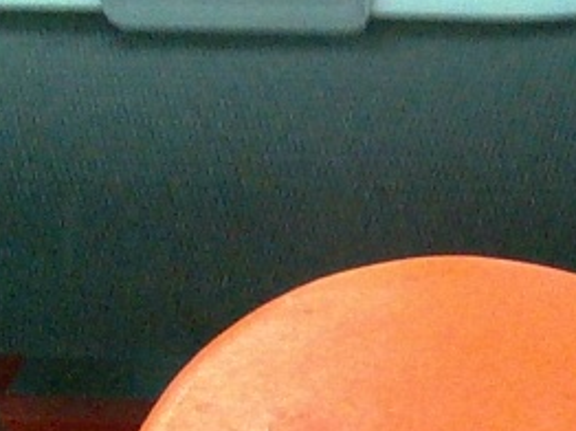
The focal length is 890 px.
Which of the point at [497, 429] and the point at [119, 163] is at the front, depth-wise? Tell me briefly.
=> It looks like the point at [497, 429] is nearer.
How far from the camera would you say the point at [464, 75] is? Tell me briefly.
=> The camera is 8.2 in from the point at [464, 75].
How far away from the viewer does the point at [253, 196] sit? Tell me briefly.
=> Depth: 7.5 in.
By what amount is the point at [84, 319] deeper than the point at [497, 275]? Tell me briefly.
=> 5.3 in.
